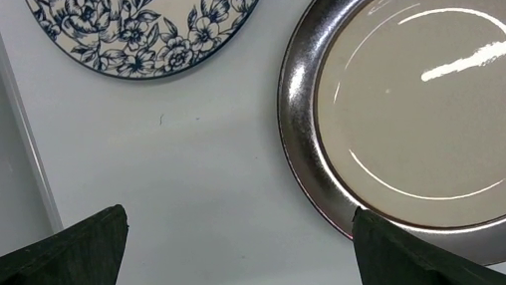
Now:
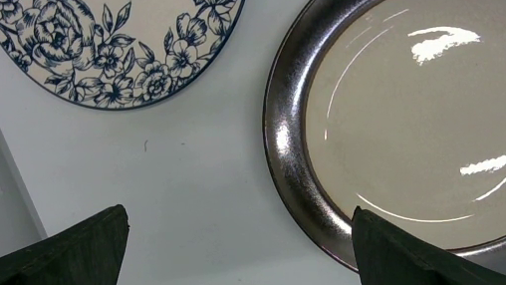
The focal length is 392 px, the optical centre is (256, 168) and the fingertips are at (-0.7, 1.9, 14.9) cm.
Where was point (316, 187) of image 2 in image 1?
[325, 161]
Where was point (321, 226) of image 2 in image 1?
[328, 196]
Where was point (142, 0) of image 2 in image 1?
out of view
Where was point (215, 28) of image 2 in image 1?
[238, 6]
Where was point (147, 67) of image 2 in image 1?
[170, 41]
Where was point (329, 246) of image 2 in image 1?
[336, 217]
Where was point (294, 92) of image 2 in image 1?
[308, 68]
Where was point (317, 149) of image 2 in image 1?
[328, 125]
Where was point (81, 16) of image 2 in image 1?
out of view
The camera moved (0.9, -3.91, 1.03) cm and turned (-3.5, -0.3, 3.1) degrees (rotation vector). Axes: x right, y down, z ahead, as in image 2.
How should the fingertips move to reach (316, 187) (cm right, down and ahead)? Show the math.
Match in image 1: (325, 161)
Lens distortion: small
With the camera's turn undone = (325, 161) rotated by (3.5, 0.3, -3.1) degrees = (326, 133)
Disparity in y = 133 - 187 = -54 px
Pixels from centre = 133 - 168 = -35 px
Depth = (focal length * move down - pixels from centre * move ahead) / disparity = (392 * (-3.91) - (-35) * 1.03) / (-54) = (-1532.72 - (-36.05)) / (-54) = -1496.67 / (-54) = 27.7 cm
Right of the camera = (x - centre x) * depth / focal length = (316 - 256) * 27.7 / 392 = 4.2 cm
Down from the camera = (y - centre y) * depth / focal length = (187 - 168) * 27.7 / 392 = 1.3 cm
From the fingertips = (right, down, depth) - fingertips = (4.2, 1.3, 27.7) - (-0.7, 1.9, 14.9) = (4.9, -0.6, 12.8) cm
If I closed now, would that point be between the fingertips? no
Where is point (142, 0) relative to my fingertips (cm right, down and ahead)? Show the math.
Match in image 1: out of view, so can't triangulate
Depth ~ 27.9 cm
Right of the camera ~ -8.2 cm
Down from the camera ~ -12.1 cm
From the fingertips = (right, down, depth) - fingertips = (-8.2, -12.1, 27.9) - (-0.7, 1.9, 14.9) = (-7.5, -14.0, 13.0) cm
If I closed now, would that point be between the fingertips? no
